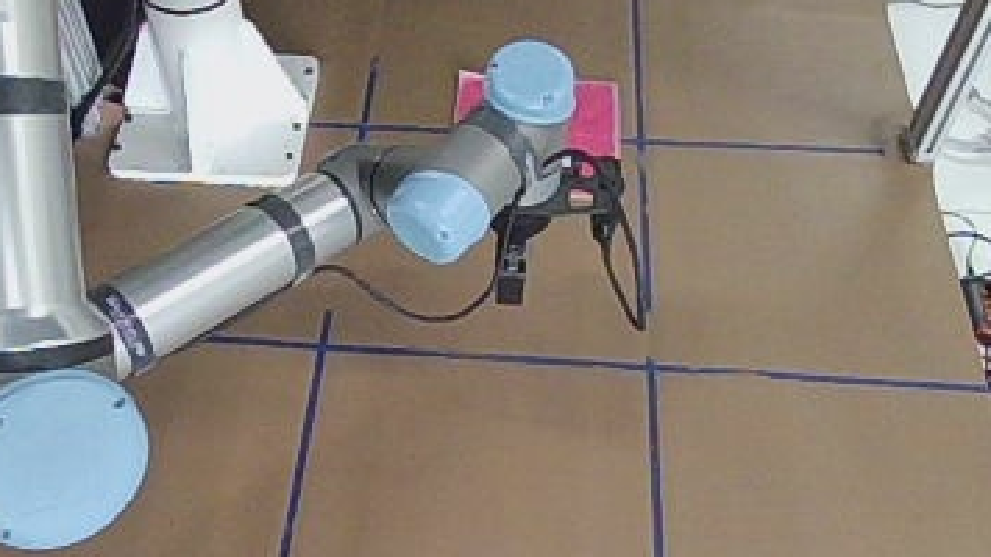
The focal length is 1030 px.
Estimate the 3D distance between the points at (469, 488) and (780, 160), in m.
0.685
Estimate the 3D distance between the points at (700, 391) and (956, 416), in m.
0.295
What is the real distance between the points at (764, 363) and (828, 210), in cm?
28.7
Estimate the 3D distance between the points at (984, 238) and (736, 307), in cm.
46.2
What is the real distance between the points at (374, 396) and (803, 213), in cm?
64.3
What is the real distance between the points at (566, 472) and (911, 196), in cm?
65.9
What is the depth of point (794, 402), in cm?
121.6
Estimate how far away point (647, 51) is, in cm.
158.0
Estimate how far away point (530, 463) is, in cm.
116.0
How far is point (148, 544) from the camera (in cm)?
110.2
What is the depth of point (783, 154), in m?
1.450
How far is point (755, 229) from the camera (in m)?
1.372
